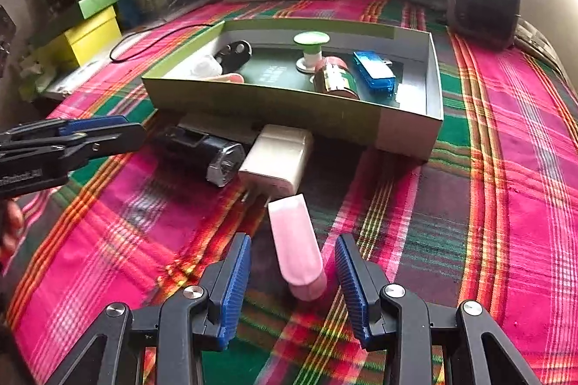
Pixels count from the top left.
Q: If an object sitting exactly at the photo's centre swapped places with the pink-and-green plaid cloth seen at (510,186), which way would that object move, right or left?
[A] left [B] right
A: B
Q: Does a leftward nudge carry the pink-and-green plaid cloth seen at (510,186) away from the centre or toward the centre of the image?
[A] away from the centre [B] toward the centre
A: B
